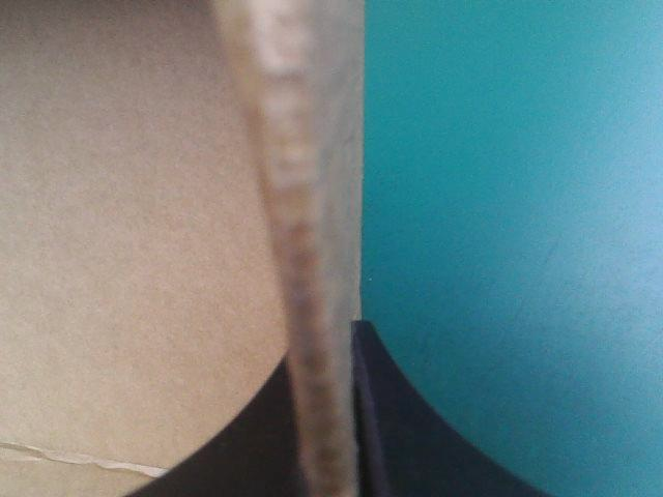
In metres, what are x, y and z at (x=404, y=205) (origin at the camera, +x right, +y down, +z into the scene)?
(0.063, -0.016, 0.432)

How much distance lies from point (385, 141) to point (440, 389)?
21.7 cm

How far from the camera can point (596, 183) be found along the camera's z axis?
35.5 centimetres

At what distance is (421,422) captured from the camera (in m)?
0.078

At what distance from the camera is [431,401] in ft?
1.220

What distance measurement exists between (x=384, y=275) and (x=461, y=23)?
9.24 inches

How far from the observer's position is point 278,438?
0.238ft

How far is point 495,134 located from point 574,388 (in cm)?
19.4

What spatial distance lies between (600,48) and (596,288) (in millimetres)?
180

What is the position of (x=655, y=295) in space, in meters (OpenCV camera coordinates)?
(0.199, 0.044, 0.317)

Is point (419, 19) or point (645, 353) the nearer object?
point (645, 353)

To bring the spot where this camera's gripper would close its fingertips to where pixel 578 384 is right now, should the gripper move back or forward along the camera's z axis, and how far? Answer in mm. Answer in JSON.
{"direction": "forward", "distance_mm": 203}

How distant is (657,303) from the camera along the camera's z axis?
0.315 meters

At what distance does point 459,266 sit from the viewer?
39.1 centimetres

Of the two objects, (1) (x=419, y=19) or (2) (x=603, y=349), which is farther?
(1) (x=419, y=19)

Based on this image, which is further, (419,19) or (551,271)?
(419,19)

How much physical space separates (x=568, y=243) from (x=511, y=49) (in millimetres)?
172

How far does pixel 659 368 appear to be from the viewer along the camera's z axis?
305 mm

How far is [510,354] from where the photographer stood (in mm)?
352

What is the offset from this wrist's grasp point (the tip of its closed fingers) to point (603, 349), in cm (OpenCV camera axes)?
(17.0, 4.6, 20.1)

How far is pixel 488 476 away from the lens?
0.064 meters

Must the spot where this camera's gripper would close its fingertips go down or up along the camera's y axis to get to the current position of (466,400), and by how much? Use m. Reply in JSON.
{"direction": "down", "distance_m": 0.090}

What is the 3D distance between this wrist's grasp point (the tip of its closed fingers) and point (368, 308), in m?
0.304

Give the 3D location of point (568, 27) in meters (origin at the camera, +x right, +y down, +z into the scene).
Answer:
(0.184, -0.153, 0.400)
